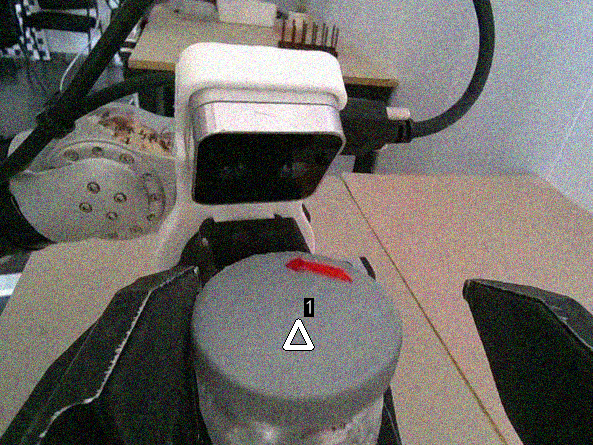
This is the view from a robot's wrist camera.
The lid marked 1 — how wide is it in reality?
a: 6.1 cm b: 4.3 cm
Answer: b
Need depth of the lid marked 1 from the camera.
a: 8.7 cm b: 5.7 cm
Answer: a
